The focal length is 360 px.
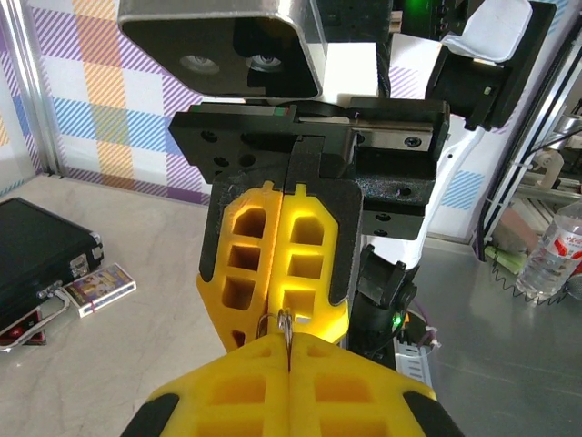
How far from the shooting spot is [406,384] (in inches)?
2.59

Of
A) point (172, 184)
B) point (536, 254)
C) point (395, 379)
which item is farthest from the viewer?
point (172, 184)

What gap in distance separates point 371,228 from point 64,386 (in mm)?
455

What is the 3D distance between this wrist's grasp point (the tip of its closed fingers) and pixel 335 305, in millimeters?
23

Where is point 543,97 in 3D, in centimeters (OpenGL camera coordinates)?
(45.2, 21.4, -62.1)

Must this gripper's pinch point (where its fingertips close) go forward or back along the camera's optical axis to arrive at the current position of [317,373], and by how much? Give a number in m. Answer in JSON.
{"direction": "back", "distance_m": 0.022}

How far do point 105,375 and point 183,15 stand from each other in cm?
49.0

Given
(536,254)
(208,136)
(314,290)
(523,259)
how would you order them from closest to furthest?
(314,290) → (208,136) → (536,254) → (523,259)

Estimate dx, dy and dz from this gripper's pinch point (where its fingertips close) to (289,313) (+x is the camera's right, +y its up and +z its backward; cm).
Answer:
(0.0, 0.6, -2.0)

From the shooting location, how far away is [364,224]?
6.42 inches

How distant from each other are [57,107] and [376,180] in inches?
36.02

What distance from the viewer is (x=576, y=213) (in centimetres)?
59.6

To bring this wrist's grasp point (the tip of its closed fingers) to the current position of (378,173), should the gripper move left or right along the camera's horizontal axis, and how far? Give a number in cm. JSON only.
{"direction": "right", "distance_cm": 3.6}

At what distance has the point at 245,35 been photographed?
0.08 metres

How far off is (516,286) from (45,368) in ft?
2.62

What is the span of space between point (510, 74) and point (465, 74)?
0.04 meters

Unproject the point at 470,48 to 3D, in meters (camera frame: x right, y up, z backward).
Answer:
(0.161, 0.149, -0.309)

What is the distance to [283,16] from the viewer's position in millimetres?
74

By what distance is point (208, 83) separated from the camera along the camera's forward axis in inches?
4.28

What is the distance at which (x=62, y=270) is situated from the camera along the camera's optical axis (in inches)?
20.76

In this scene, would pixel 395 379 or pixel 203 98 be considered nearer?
pixel 395 379

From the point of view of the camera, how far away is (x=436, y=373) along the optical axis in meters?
0.51

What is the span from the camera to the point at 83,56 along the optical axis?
2.451 ft

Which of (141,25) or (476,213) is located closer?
(141,25)

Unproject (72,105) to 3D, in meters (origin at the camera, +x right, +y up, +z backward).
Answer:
(-0.489, 0.262, -0.809)

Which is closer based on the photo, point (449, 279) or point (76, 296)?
point (76, 296)

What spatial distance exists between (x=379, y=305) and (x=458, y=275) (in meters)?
0.30
